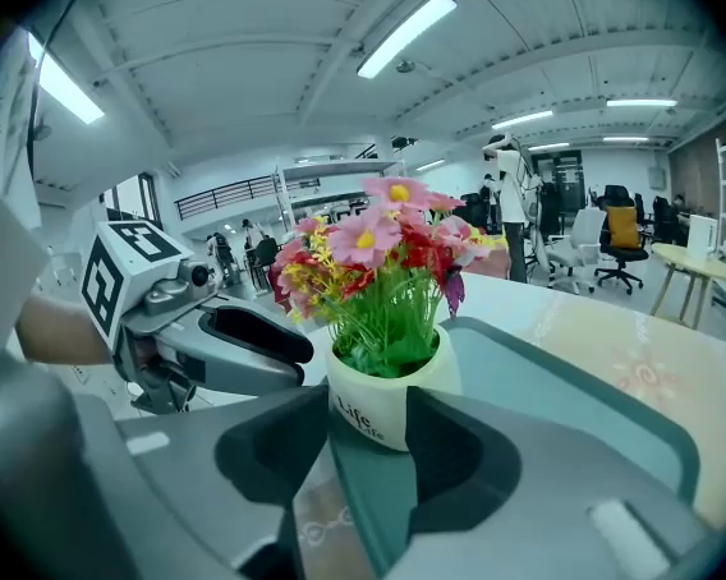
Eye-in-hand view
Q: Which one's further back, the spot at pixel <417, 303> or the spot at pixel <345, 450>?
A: The spot at pixel <345, 450>.
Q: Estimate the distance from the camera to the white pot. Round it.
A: 12 cm.
